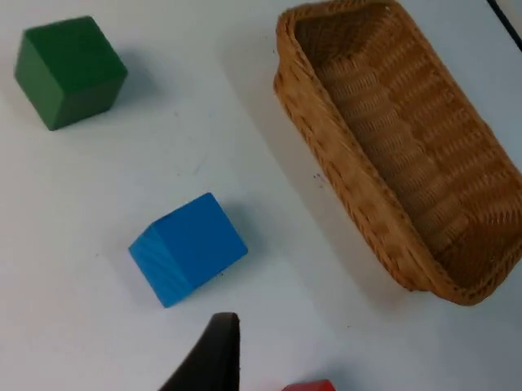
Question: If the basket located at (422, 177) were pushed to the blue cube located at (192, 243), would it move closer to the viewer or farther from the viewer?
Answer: closer

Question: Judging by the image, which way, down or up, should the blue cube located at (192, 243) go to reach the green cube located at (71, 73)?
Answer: up

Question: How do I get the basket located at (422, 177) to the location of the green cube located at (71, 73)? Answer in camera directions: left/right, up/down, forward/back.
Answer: 0.295 m to the left, 0.056 m up and 0.206 m back

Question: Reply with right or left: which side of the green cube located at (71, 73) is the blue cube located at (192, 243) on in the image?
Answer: right

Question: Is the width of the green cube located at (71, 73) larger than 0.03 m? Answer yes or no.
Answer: yes

